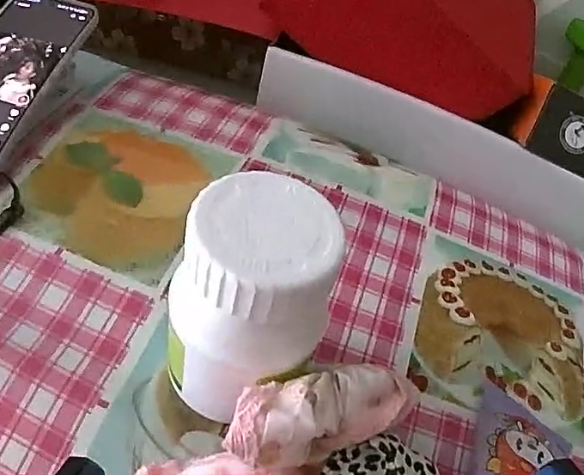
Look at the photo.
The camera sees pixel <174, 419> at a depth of 21.4 cm.
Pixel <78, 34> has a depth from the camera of 31.7 cm.
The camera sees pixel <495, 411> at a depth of 22.7 cm.
